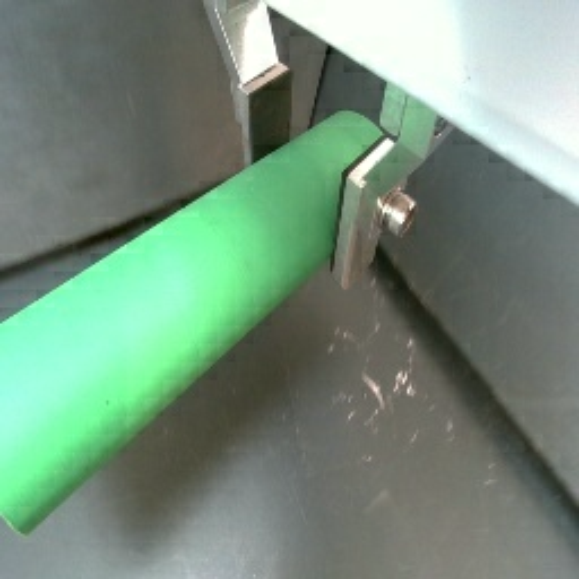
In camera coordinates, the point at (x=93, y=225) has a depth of 0.202 metres.
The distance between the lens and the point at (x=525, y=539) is 0.136 metres.
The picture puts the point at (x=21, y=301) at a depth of 0.185 metres.
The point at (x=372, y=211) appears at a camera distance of 0.120 metres.
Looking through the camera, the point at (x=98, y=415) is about 0.095 metres away.
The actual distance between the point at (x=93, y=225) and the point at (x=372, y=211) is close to 0.162 metres.
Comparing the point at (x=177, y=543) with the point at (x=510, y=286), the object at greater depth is the point at (x=510, y=286).
